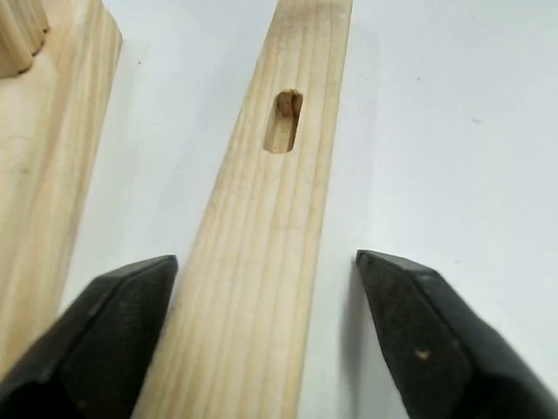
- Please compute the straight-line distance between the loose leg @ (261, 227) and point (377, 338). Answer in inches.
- Approximately 2.2in.
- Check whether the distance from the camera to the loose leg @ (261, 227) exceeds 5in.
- No.
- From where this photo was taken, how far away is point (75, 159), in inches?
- Approximately 4.5in.
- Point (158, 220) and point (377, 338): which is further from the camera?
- Point (158, 220).
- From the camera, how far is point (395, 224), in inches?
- Approximately 4.2in.
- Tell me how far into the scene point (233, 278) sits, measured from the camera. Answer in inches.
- Approximately 3.1in.
